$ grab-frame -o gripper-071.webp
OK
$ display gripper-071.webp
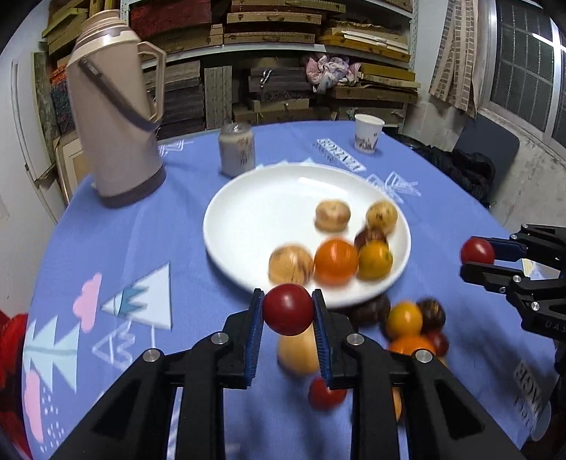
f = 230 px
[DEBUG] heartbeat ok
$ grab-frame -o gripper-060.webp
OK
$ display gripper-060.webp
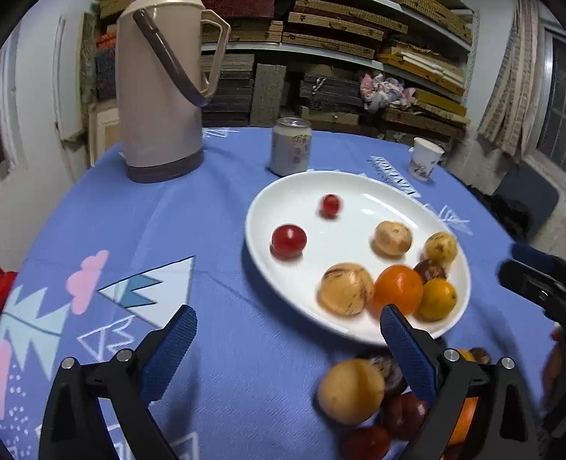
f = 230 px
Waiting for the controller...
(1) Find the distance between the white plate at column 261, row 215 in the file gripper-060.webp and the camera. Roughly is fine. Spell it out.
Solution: Twenty-four centimetres.
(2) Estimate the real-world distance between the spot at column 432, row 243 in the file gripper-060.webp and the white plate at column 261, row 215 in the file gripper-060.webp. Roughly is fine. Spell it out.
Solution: Nineteen centimetres.
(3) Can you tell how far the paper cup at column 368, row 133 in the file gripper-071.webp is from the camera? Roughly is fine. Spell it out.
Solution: Forty-seven centimetres.
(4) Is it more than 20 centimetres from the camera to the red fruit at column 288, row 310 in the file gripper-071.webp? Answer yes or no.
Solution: No.
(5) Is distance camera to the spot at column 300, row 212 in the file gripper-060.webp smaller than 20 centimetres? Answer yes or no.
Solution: No.
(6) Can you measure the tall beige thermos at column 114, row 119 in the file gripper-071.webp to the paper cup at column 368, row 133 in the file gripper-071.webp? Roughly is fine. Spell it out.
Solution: Fifty-one centimetres.
